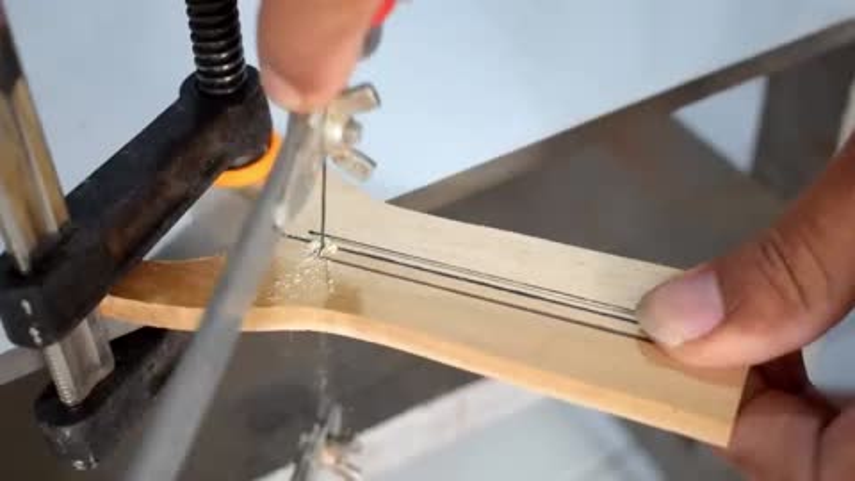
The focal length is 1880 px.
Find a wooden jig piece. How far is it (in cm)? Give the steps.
Position in the image: (460, 310)
Opposite edges: (145, 262), (743, 369)
Apparent span = √((743 − 145)² + (369 − 262)²) = 607 px
Real span ≈ 13.5 cm
Depth = focal length × real span ÷ apparent span = 1880 × 13.5 ÷ 607 = 41.8 cm
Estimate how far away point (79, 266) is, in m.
0.369
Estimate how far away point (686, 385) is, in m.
0.403
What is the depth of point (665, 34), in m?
0.524
